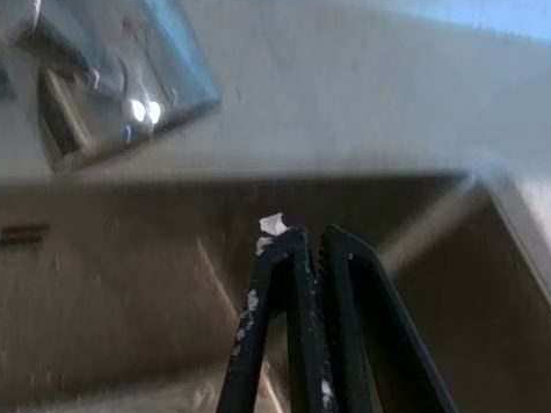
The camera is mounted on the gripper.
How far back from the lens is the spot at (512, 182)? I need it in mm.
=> The depth is 455 mm.
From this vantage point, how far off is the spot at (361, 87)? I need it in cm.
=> Its depth is about 42.1 cm.
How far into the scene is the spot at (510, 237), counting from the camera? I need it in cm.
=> Close to 42.0 cm.
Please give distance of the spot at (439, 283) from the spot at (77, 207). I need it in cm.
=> I'd say 23.2 cm.
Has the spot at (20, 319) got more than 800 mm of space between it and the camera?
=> no
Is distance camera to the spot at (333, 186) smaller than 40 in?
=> yes
